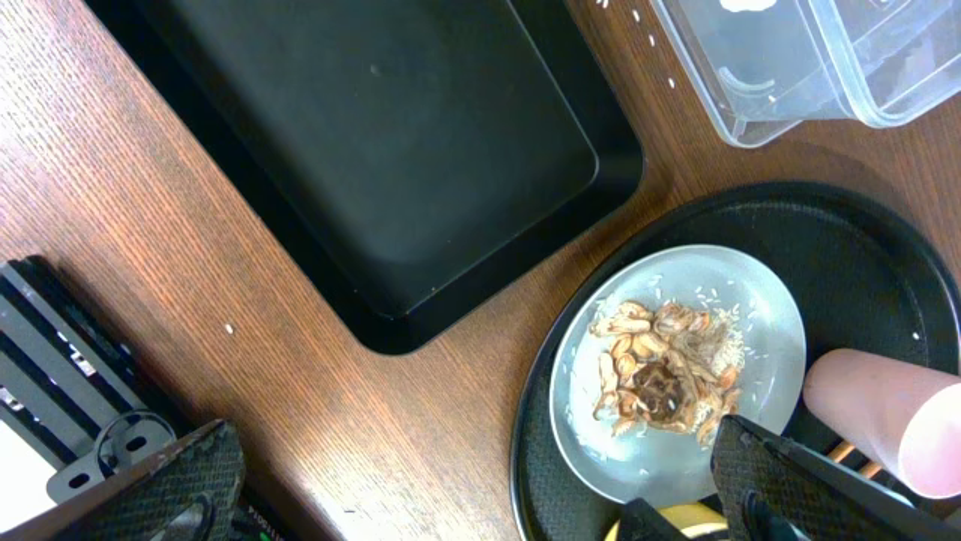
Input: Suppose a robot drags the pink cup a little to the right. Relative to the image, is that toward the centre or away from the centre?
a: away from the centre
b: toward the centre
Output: a
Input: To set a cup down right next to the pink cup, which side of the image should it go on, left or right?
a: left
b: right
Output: b
